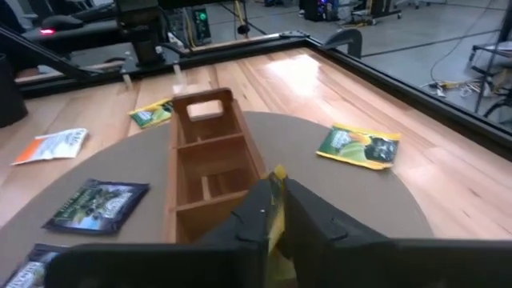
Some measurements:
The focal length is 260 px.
Given that the wooden tray located at [216, 162] won't move, must the dark blue-black square tea packet located at [27, 271] go left or right to reach it?
Answer:
Right.
When the yellow-green tea packet located at [155, 113] is moved over to the dark blue-black square tea packet located at [27, 271], does it end up farther from the camera or closer to it?
Answer:
Closer.
To reach the yellow-green tea packet located at [155, 113], which is stationary, would the wooden tray located at [216, 162] move closer to the camera or farther from the camera?
Answer:
Farther.
In the photo, compared with the dark blue-black square tea packet located at [27, 271], is the yellow-green tea packet located at [155, 113] down or up?
Answer:
Up.
